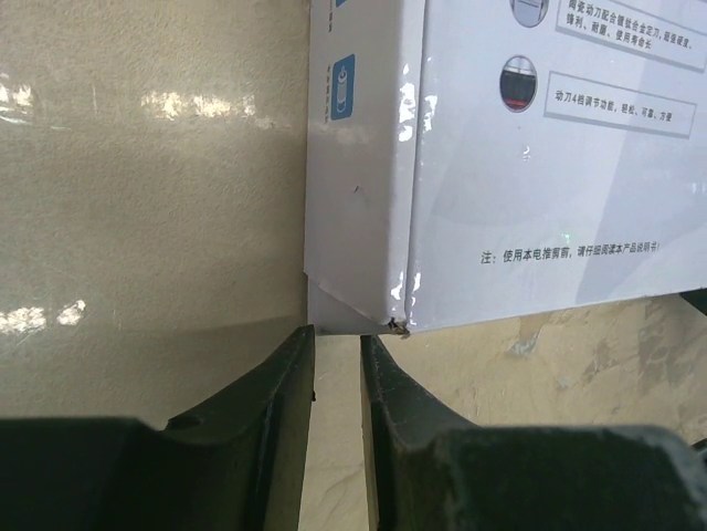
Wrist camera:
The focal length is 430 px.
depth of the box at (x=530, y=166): 121 mm
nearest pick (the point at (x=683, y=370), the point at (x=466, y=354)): the point at (x=466, y=354)
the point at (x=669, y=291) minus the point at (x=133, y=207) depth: 39 mm
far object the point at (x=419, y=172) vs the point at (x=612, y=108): the point at (x=612, y=108)
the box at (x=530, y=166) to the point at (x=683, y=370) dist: 294 mm
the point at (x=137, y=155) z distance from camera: 126 mm
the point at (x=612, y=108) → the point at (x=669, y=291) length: 81 mm
